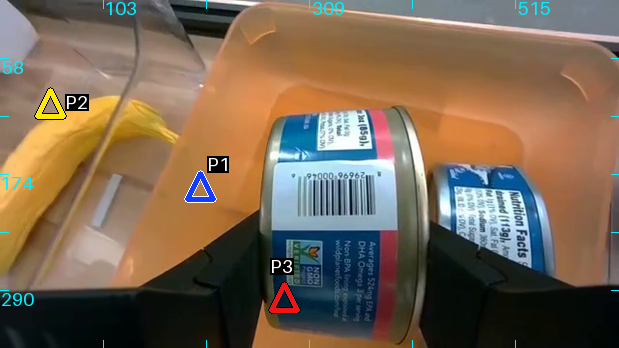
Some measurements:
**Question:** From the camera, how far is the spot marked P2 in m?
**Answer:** 0.285

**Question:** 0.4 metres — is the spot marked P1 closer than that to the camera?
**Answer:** yes

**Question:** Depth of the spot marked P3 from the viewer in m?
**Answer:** 0.087

